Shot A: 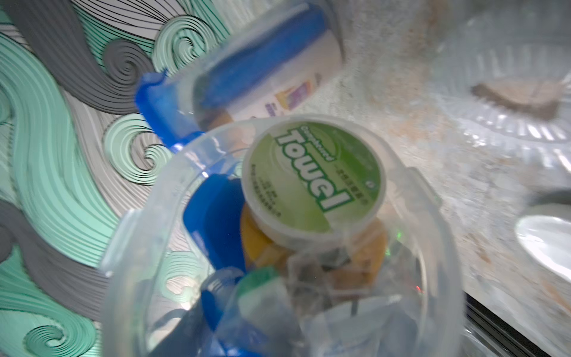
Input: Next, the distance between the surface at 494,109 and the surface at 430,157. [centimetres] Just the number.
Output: 6.2
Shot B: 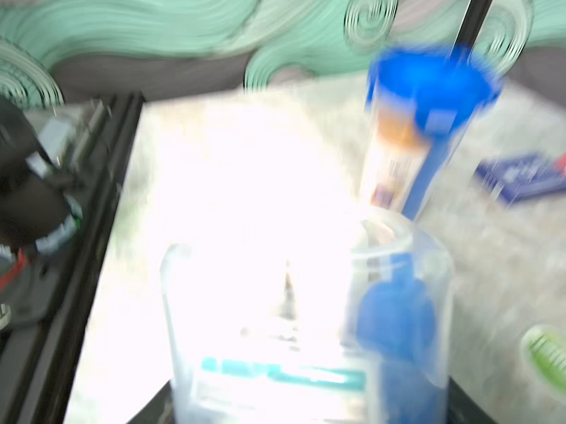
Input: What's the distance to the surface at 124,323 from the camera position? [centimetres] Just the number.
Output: 22.4
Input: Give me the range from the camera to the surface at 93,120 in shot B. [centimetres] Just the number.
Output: 43.4
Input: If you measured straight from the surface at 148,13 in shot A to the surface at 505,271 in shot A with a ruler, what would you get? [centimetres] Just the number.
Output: 69.8
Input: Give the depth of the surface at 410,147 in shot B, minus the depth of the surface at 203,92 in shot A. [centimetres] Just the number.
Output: 3.9
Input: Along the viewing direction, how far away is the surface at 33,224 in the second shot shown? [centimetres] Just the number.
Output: 25.4
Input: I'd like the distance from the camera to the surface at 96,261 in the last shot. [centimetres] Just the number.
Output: 26.4
